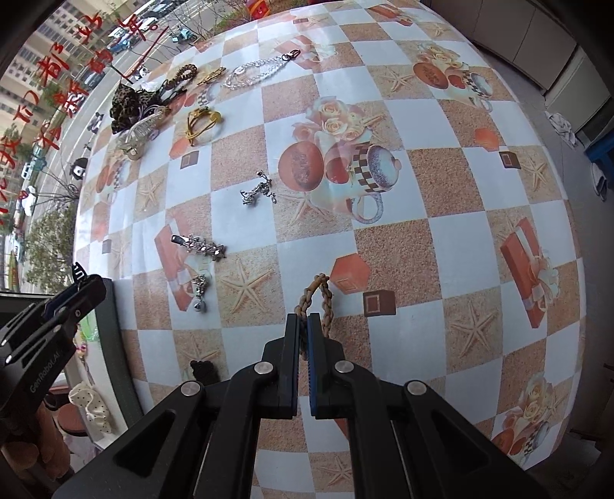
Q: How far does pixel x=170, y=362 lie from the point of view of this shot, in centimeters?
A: 21.3
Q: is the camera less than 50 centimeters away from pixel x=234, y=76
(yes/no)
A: Yes
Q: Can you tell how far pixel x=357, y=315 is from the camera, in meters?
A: 0.179
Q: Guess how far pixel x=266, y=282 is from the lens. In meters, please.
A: 0.198
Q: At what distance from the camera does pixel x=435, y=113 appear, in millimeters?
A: 178
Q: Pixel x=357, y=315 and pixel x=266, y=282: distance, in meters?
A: 0.079
